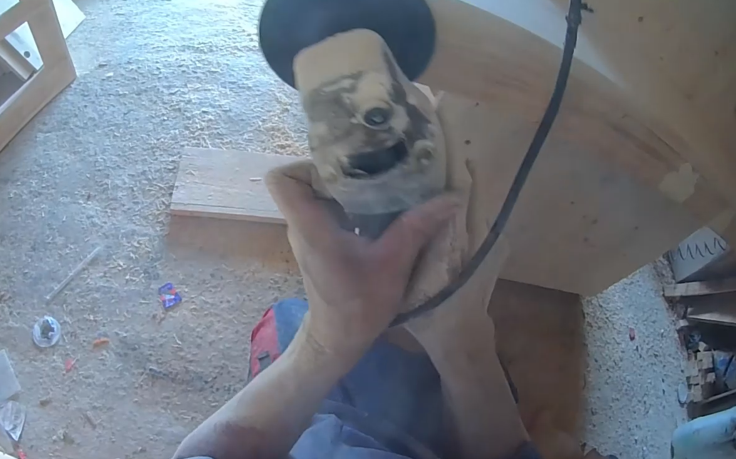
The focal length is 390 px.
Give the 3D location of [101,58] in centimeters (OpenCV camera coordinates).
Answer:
(-99.3, -74.2, 115.4)

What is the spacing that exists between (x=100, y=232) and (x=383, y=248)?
951 mm

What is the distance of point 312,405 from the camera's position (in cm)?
28.9

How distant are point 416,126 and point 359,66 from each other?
4.2 cm

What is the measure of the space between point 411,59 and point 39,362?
1.012 meters

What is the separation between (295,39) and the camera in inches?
8.29

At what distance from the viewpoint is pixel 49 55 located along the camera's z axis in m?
0.932

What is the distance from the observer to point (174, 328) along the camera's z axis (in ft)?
2.668

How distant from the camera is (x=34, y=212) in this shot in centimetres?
80.9

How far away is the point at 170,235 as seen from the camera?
36.36 inches

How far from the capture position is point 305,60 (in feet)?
0.616

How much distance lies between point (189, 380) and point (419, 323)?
73.4 centimetres

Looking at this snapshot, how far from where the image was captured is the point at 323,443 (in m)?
0.461

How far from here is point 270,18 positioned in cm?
21.0

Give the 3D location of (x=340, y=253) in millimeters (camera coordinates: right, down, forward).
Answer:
(-17, 15, 234)

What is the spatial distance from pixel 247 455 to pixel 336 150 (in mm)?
270

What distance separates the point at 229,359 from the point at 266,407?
2.042 ft

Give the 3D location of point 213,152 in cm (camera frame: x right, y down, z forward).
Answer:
(-44.2, -23.9, 105.4)
